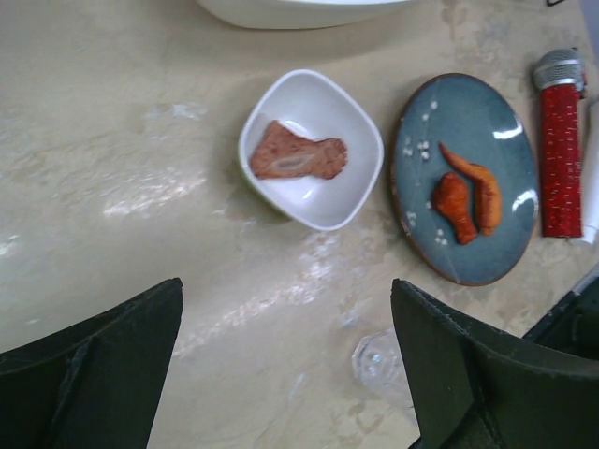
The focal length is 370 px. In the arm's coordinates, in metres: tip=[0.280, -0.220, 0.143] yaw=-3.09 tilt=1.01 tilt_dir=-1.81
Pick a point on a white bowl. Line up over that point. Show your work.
White bowl: pixel (304, 100)
Spot straight below the gripper: (215, 278)
Error right in the picture: about 0.056 m
Error up in the picture: about 0.132 m
Picture right, in the arm's axes = (cos(yaw), sin(yaw)) = (cos(-3.09), sin(-3.09)) = (-0.999, -0.052)
Picture up, in the arm's axes = (-sin(yaw), cos(yaw)) = (0.052, -0.999)
Move = error right * picture right + error up * picture up = 0.056 * (-0.999, -0.052) + 0.132 * (0.052, -0.999) = (-0.049, -0.135) m
Target = tip + move = (0.280, -0.220) + (-0.049, -0.135) = (0.231, -0.355) m
Length of the move = sqrt((-0.049)^2 + (-0.135)^2) = 0.144 m
Already lined up (within 0.02 m)? 0.144 >= 0.02, so no
